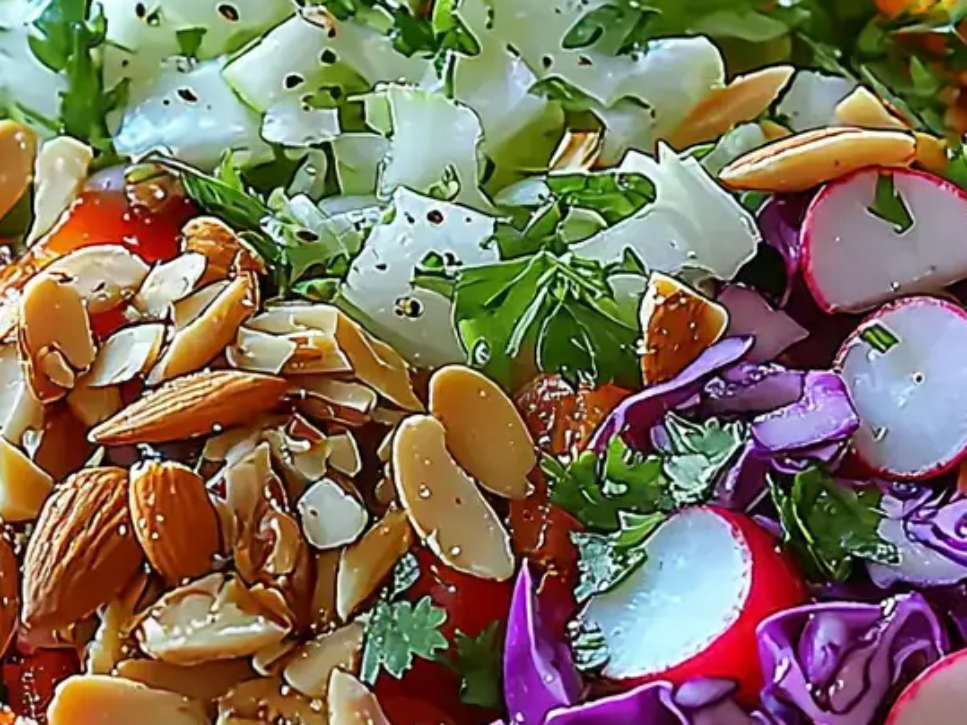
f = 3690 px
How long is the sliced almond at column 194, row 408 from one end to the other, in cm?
2.5 cm
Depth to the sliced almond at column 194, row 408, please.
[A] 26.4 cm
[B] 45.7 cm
B
